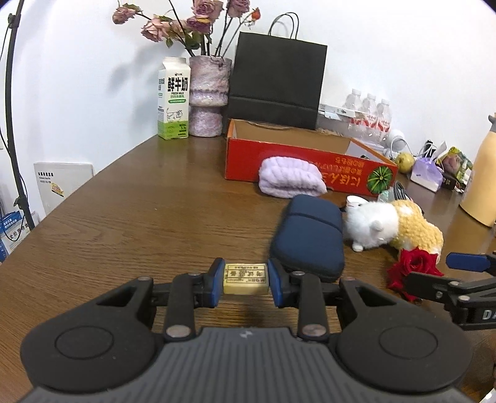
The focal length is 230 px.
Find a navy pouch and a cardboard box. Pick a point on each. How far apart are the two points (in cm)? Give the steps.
Navy pouch: pixel (307, 241), depth ≈ 20.9 cm
Cardboard box: pixel (350, 167), depth ≈ 37.1 cm
Difference in the image plane ≈ 16.0 cm
Depth difference = 37.1 − 20.9 = 16.2 cm
Total distance = √(difference in the image plane² + depth difference²) = √(16.0² + 16.2²) = 22.8 cm
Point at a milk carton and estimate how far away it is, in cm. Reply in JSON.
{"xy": [174, 77], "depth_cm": 51.9}
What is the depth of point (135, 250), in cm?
20.9
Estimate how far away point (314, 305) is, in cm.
7.4
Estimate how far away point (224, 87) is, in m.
0.585
